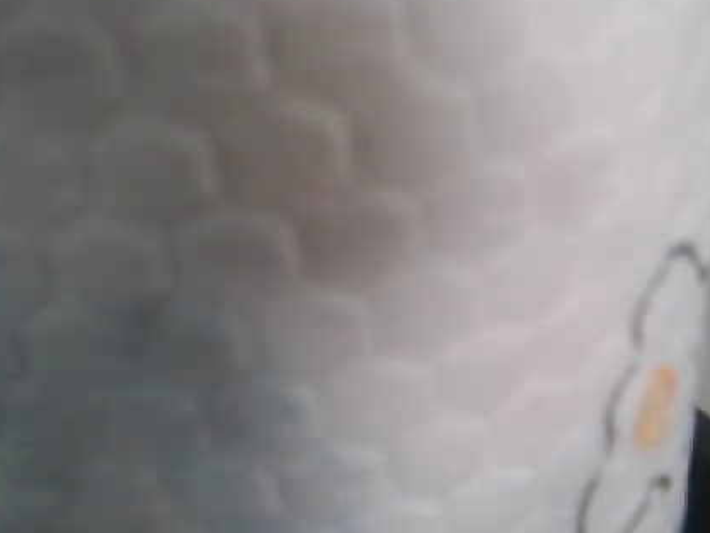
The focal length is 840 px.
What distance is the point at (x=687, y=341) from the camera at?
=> 6.8 cm
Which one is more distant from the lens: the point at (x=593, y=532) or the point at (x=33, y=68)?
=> the point at (x=593, y=532)
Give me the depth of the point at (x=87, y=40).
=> 4.7 cm
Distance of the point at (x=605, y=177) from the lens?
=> 5.7 cm
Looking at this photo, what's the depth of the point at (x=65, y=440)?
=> 5.9 cm
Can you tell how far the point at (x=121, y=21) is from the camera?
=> 4.7 cm
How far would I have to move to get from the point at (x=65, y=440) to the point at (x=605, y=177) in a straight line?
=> 4.1 cm
